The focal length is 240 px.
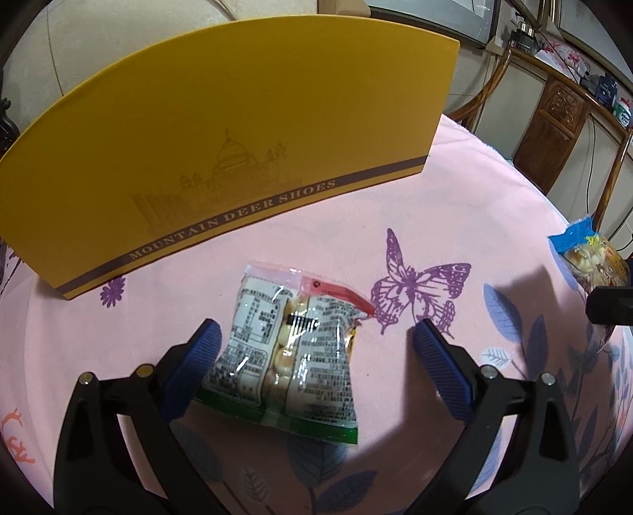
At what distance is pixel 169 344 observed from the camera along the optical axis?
109mm

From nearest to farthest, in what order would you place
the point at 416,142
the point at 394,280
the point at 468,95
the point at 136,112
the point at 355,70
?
1. the point at 136,112
2. the point at 355,70
3. the point at 394,280
4. the point at 416,142
5. the point at 468,95

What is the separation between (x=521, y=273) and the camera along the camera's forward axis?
13.2 centimetres

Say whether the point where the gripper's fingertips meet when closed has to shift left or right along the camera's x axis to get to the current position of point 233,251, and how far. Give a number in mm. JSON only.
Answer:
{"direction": "left", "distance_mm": 50}

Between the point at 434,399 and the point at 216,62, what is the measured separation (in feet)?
0.591

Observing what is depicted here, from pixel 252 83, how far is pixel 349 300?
0.108 m

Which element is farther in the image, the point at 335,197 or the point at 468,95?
the point at 468,95

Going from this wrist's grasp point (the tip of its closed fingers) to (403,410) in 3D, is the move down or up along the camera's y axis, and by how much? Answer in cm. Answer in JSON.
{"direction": "down", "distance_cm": 4.0}

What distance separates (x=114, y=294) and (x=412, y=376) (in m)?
0.190

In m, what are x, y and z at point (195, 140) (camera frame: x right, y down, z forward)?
(-0.056, -0.052, 0.095)

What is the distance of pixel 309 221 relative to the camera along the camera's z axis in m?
0.158

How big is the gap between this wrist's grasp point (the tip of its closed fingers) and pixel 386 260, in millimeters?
53

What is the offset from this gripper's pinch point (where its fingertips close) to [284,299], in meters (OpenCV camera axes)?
(-0.014, -0.013, -0.021)

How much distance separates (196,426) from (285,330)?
70 mm

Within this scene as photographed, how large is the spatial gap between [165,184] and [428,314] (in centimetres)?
15.6

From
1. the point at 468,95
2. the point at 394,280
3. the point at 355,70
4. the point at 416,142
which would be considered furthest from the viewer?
the point at 468,95

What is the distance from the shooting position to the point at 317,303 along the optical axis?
10.9cm

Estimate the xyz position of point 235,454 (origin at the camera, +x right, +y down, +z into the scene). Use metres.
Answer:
(-0.037, 0.094, 0.079)

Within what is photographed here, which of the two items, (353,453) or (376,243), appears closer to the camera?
(353,453)

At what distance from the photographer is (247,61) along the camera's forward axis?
0.248ft

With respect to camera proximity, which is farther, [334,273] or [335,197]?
[335,197]

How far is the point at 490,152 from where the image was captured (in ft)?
0.740

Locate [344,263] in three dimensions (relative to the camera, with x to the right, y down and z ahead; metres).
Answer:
(0.016, 0.007, 0.140)

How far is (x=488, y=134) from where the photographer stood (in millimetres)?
775

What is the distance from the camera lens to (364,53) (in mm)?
89

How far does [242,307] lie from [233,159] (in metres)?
0.073

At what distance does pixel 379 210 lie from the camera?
0.539 feet
